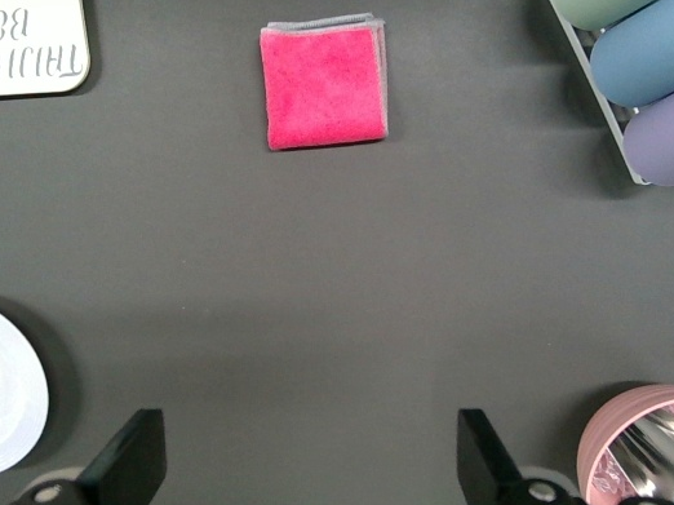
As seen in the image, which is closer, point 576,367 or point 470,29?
point 470,29

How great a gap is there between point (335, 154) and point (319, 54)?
0.325 feet

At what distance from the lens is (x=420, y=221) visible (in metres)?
0.533

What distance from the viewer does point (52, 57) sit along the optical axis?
1.677ft

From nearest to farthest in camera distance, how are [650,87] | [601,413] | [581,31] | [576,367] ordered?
[650,87]
[581,31]
[601,413]
[576,367]

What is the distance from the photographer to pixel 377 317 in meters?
0.553

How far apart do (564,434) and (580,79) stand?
390mm

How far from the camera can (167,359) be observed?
57.1cm

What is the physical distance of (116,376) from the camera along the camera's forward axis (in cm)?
57.6

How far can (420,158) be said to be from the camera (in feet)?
1.710

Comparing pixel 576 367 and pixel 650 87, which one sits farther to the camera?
pixel 576 367

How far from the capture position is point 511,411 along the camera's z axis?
0.568m

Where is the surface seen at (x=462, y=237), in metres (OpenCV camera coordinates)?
(0.134, -0.017, 0.535)

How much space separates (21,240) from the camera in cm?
55.1

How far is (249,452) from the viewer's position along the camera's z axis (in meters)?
0.588

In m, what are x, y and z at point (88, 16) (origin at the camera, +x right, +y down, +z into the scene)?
(-0.255, -0.243, 0.505)

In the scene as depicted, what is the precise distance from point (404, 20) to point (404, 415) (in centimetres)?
42.6

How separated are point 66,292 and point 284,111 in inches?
12.61

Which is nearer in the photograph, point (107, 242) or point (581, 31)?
point (581, 31)

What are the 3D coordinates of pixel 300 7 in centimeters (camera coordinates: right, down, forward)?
(-3.7, -24.7, 49.8)

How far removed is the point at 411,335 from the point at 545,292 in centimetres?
15.3

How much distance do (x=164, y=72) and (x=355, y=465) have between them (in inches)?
19.11

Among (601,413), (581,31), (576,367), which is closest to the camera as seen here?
(581,31)
